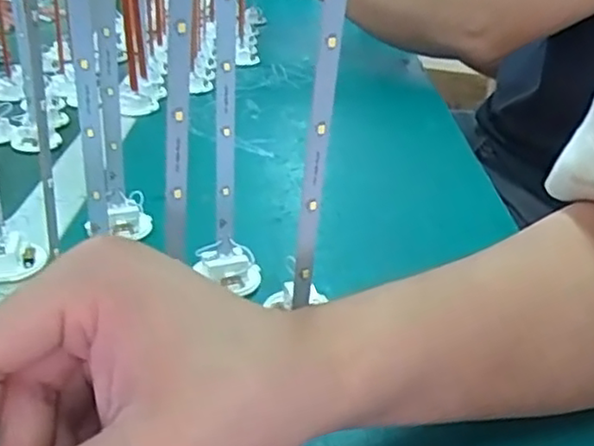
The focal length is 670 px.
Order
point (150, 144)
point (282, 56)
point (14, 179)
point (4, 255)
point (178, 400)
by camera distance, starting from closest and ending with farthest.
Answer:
point (178, 400)
point (4, 255)
point (14, 179)
point (150, 144)
point (282, 56)

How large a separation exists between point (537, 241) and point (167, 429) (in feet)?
0.60

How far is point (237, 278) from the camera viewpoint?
370mm

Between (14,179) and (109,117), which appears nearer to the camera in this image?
(109,117)

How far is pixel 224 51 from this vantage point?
318mm

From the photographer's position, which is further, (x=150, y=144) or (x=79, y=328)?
(x=150, y=144)

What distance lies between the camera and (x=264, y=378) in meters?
0.19

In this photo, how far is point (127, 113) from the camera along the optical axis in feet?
1.99

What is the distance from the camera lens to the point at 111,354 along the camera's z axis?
7.20 inches

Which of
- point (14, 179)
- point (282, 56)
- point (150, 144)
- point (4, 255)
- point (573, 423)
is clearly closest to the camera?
point (573, 423)

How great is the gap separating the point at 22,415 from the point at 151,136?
422 millimetres

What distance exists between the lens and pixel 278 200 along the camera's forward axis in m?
0.48

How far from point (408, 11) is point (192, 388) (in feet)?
2.08

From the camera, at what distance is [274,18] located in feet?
2.93

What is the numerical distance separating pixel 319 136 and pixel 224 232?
4.86 inches

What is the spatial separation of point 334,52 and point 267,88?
494 mm

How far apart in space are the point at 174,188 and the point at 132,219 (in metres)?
0.15

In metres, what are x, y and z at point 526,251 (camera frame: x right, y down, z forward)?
(0.096, 0.012, 0.280)

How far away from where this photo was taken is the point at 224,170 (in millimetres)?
349

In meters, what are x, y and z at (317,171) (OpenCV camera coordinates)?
(0.008, -0.020, 0.266)

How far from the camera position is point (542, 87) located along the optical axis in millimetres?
810

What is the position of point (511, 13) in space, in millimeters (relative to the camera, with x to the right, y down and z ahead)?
(225, -220, 702)

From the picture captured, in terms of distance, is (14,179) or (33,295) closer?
(33,295)
